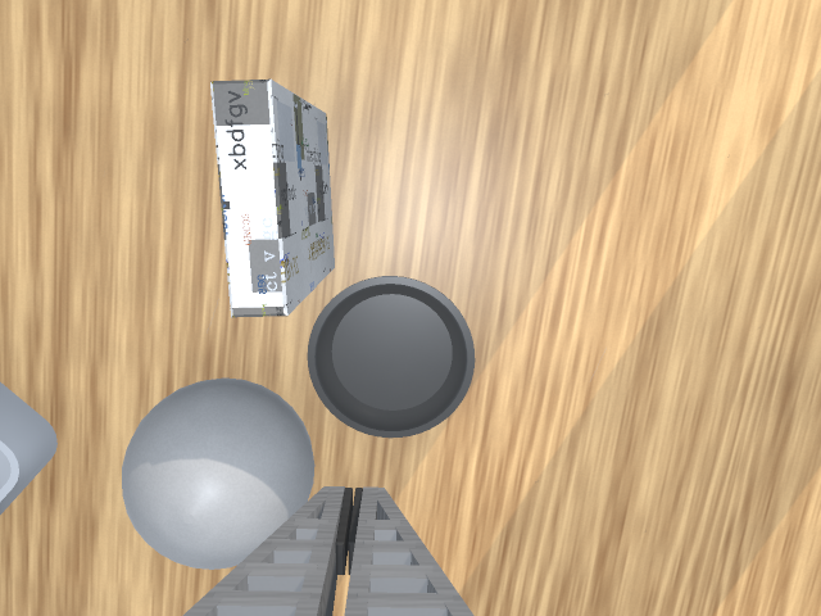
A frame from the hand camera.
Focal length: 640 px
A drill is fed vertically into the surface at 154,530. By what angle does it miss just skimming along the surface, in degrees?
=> 64°
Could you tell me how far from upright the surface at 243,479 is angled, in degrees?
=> 53°
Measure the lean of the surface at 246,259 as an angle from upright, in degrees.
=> 90°
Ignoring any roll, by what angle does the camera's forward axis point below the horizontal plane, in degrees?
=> 78°
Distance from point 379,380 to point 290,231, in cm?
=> 10.2cm
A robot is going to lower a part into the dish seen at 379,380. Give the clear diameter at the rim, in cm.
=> 5.9cm
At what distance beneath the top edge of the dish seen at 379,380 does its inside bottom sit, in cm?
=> 0.8cm
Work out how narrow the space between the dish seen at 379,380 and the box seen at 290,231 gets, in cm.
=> 0.8cm
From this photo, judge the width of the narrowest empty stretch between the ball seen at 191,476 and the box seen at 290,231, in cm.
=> 4.0cm
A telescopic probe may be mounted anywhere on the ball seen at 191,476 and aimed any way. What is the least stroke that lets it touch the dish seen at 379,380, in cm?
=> 1.1cm
